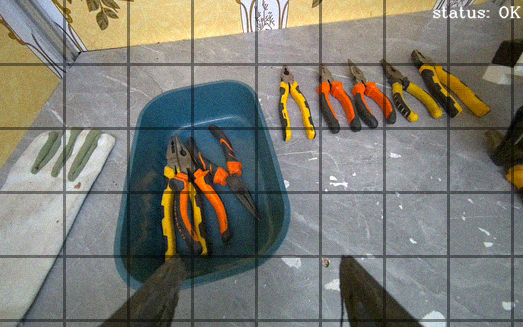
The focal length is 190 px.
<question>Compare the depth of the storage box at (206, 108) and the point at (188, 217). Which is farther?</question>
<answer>From the camera's viewpoint, the farther of the storage box at (206, 108) and the point at (188, 217) is the storage box at (206, 108).</answer>
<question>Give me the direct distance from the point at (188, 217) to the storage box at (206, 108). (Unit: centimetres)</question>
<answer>The distance of the point at (188, 217) from the storage box at (206, 108) is about 16.8 cm.</answer>
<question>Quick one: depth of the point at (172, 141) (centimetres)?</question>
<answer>The point at (172, 141) appears at a camera distance of 29.6 cm.</answer>
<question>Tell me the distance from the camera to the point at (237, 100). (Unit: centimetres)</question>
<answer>In this image, the depth of the point at (237, 100) is roughly 30.4 cm.</answer>
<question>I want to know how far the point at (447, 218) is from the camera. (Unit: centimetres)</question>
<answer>From the viewpoint of this photo, the point at (447, 218) is 23.9 cm away.</answer>
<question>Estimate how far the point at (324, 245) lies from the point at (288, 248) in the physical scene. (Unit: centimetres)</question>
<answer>Measured in 3D, the distance from the point at (288, 248) to the point at (324, 245) is 4.1 cm.</answer>
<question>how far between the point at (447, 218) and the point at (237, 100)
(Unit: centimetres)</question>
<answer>The real-world distance between the point at (447, 218) and the point at (237, 100) is approximately 31.0 cm.</answer>
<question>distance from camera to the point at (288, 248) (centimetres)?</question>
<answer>The depth of the point at (288, 248) is 22.9 cm.</answer>
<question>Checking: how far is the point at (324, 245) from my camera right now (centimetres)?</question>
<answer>The camera is separated from the point at (324, 245) by 22.9 cm.</answer>
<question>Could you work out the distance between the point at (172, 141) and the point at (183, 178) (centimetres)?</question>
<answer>distance from the point at (172, 141) to the point at (183, 178) is roughly 8.1 cm</answer>
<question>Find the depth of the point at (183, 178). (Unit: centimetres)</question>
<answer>In this image, the depth of the point at (183, 178) is roughly 24.5 cm.</answer>
